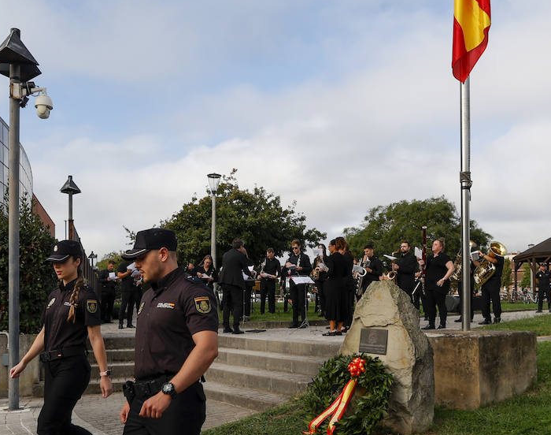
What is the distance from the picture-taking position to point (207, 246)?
36.5 meters

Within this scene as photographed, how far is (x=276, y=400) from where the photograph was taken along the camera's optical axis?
871 centimetres

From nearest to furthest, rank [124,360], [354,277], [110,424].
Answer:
1. [110,424]
2. [124,360]
3. [354,277]

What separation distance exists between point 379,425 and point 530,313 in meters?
20.1

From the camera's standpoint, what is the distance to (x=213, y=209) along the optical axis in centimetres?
2438

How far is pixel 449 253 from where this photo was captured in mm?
55240

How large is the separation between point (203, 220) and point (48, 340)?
3249 cm

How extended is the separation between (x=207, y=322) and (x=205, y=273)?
1207cm

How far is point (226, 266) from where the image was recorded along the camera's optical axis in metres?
13.2

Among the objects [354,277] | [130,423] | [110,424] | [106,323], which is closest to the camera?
[130,423]

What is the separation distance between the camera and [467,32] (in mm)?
8013

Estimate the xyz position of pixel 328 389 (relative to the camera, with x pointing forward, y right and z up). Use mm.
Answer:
(6969, 480, -1565)

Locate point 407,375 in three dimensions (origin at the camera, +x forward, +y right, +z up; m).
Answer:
(6.83, 1.18, -1.40)

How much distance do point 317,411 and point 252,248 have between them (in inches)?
1189

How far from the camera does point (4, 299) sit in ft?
34.4

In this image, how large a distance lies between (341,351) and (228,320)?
636cm

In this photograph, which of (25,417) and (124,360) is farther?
(124,360)

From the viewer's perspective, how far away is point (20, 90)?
9225mm

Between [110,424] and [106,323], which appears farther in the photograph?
[106,323]

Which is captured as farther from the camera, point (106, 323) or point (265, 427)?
point (106, 323)

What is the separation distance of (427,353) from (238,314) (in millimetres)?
6215

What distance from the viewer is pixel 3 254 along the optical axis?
33.8ft

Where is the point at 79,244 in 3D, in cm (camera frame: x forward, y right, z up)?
(554, -150, -20)
